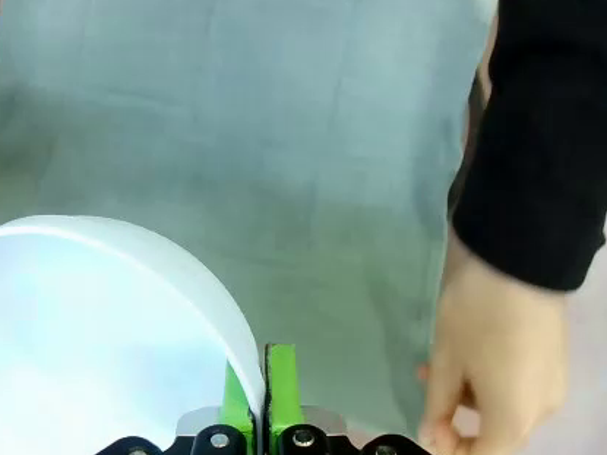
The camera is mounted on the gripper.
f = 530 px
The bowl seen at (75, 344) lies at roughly 0.151m from the camera.
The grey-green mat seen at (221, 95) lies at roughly 0.398m from the camera.
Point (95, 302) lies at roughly 0.142m from the camera.
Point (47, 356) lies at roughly 0.152m from the camera.
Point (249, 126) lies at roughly 0.399m from the camera.
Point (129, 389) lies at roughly 0.157m from the camera.
